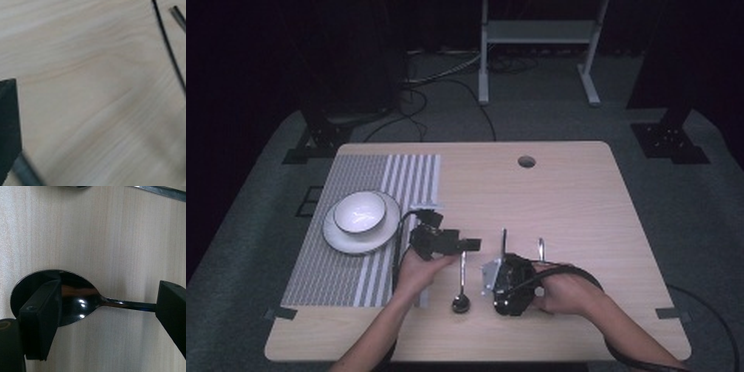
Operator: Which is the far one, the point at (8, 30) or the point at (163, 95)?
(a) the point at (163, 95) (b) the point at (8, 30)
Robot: (a)
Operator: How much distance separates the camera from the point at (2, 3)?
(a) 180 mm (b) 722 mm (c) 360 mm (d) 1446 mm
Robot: (a)
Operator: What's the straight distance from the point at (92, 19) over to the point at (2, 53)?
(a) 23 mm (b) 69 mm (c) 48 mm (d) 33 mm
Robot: (b)
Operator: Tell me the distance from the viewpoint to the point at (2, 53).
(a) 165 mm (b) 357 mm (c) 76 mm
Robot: (a)
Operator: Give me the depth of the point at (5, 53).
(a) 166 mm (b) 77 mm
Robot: (a)
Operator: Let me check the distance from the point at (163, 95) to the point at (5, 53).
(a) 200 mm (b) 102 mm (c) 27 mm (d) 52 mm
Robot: (b)
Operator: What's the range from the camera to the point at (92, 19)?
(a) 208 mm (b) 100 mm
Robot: (a)
